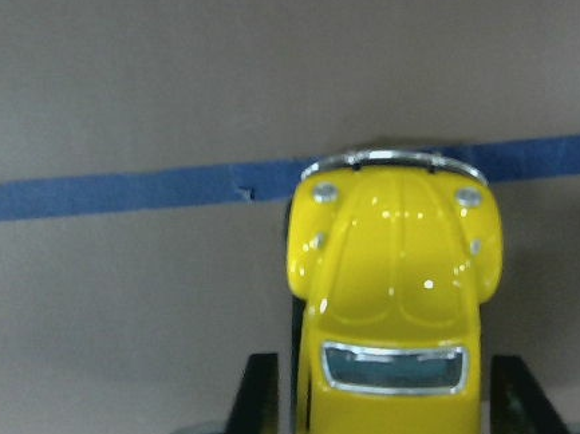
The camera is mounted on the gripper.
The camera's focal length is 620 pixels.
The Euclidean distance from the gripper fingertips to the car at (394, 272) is 40 mm.
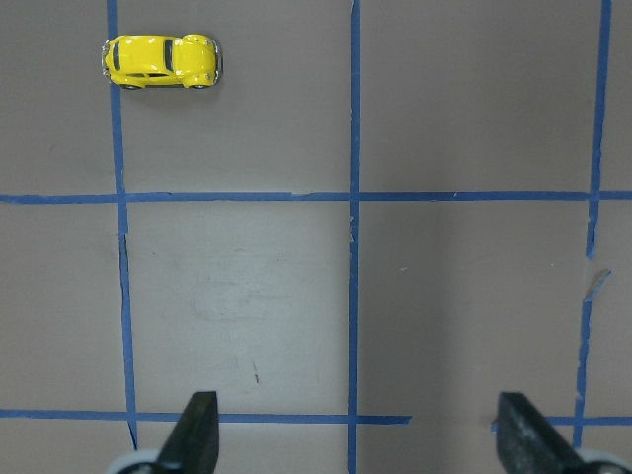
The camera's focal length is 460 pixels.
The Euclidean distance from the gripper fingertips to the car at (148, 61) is 388 mm.
